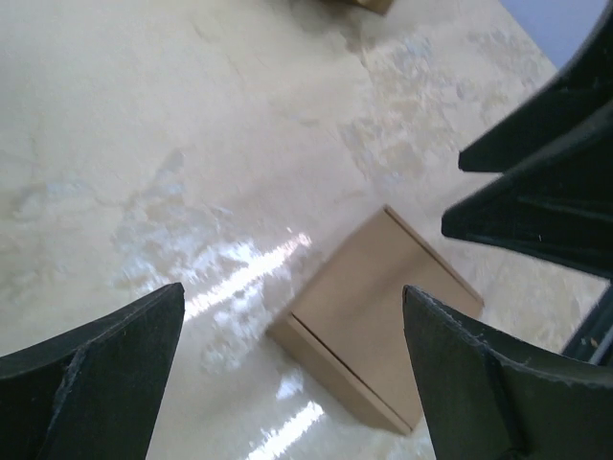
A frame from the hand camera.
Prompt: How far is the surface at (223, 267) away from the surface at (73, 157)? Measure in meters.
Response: ~0.135 meters

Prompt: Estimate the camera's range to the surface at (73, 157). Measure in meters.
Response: I'd estimate 0.269 meters.

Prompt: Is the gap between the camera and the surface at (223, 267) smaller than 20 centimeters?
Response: No.

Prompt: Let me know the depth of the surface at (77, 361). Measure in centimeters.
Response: Around 7.9 centimeters.

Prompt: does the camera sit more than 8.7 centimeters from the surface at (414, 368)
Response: Yes.

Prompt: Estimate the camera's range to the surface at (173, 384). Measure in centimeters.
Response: It's roughly 23.9 centimeters from the lens.

